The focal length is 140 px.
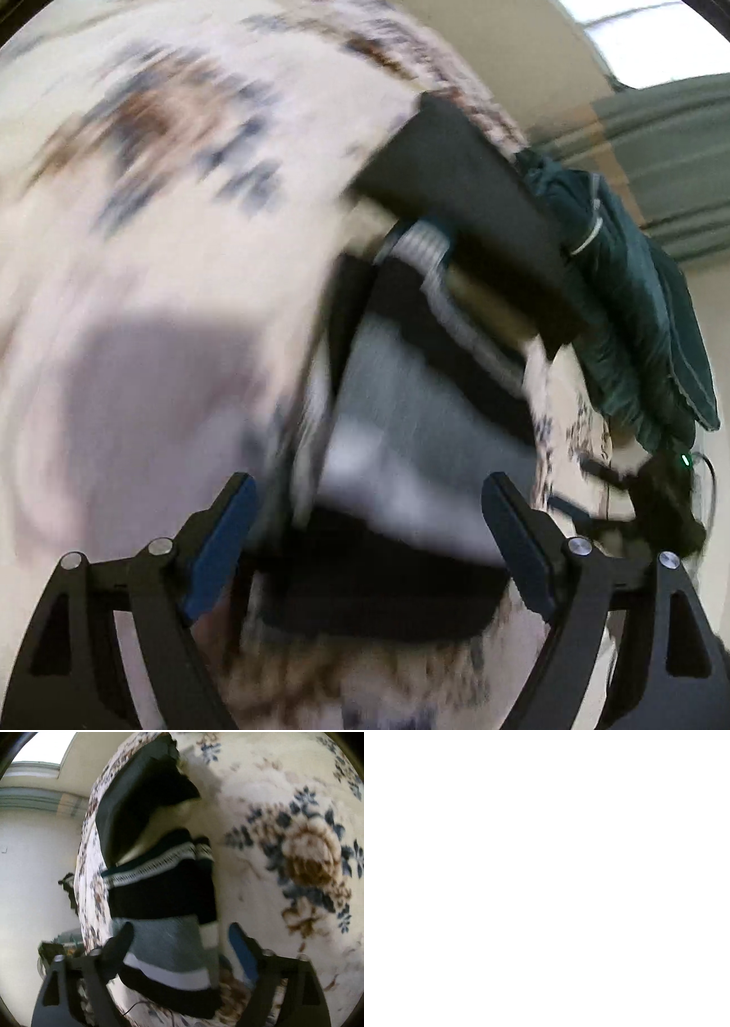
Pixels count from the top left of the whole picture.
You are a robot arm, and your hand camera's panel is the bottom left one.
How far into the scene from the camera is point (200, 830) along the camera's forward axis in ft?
0.417

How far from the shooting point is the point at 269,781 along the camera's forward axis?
0.253 ft

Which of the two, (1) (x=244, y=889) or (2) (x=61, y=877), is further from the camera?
(2) (x=61, y=877)

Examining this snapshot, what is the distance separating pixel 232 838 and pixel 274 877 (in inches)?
1.87

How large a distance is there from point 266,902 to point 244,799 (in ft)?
0.290

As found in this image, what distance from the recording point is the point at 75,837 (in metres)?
1.263

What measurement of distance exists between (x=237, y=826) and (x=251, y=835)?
0.048ft

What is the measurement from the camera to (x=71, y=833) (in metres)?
1.220

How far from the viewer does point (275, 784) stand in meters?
0.074

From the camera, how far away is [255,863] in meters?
0.096

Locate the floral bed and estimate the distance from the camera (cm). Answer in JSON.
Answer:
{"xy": [284, 823], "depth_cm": 7.8}

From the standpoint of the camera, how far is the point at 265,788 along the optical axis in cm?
8.2

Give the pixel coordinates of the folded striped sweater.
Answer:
(163, 895)

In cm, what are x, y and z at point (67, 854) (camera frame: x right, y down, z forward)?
(-131.6, -34.9, 120.1)

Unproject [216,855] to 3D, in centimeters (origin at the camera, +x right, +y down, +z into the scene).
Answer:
(3.2, -2.5, 11.7)

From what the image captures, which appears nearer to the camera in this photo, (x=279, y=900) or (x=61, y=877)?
(x=279, y=900)

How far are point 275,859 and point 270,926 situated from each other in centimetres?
5.1

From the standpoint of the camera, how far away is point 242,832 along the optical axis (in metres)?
0.102

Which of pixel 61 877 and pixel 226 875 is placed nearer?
pixel 226 875
